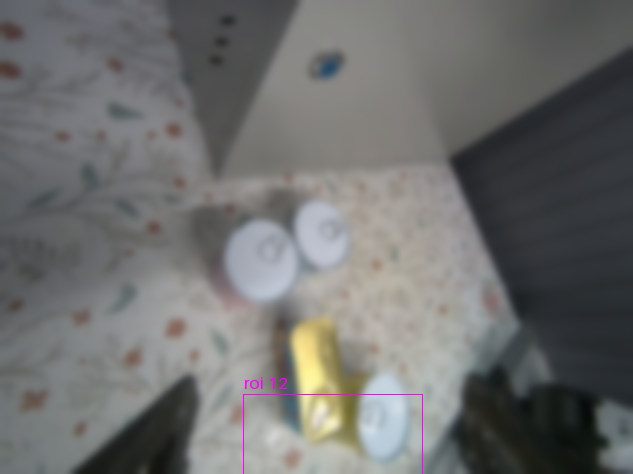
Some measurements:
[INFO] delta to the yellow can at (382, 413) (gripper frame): 5.8 centimetres right, 18.8 centimetres down and 10.7 centimetres forward.
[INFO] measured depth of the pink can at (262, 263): 24.9 centimetres.
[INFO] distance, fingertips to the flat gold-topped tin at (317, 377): 18.1 centimetres.
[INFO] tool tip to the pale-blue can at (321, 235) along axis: 20.5 centimetres.
